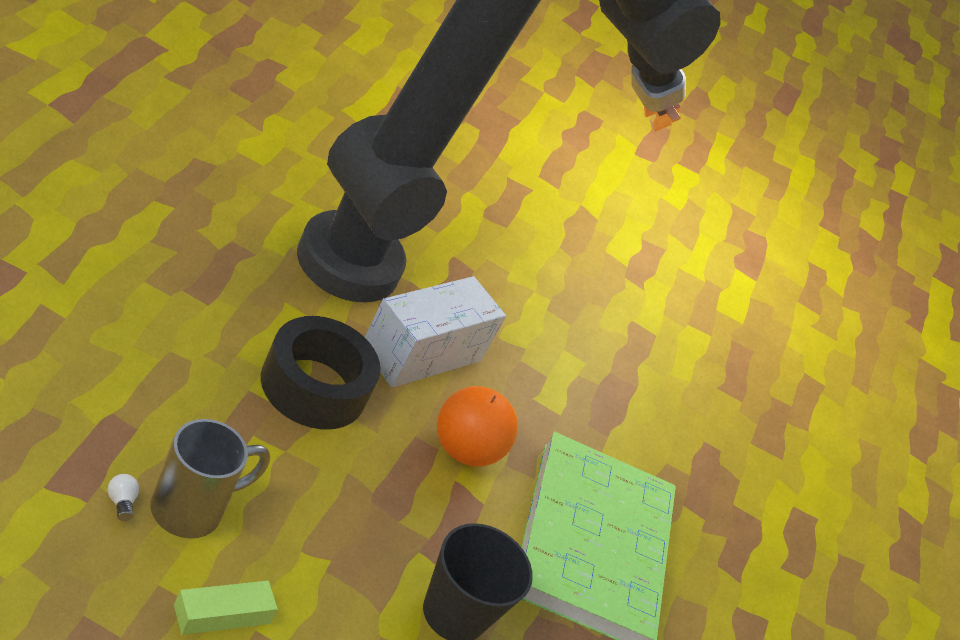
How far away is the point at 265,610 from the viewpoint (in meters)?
1.25

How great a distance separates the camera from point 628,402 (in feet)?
5.49

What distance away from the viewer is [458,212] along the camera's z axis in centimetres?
180.4

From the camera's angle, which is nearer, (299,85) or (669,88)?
(669,88)

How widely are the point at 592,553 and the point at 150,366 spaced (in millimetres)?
483

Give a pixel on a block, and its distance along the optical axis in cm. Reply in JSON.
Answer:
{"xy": [225, 607], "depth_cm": 123.7}

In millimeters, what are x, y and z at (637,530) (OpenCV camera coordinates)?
(165, 221, 1497)

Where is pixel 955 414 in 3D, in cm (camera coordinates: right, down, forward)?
(63.8, 12.7, 191.4)

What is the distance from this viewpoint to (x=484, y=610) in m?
1.28

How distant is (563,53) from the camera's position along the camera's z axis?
7.184ft

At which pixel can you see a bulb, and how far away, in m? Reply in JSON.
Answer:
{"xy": [123, 494], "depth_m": 1.280}

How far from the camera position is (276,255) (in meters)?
1.62

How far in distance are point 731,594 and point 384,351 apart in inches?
17.76

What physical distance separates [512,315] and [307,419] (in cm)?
35.0

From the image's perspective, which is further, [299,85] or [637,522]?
[299,85]

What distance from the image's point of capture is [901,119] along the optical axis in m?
2.48

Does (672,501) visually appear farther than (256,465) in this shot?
Yes

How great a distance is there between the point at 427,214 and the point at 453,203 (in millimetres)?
251

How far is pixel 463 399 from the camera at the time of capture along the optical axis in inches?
57.67
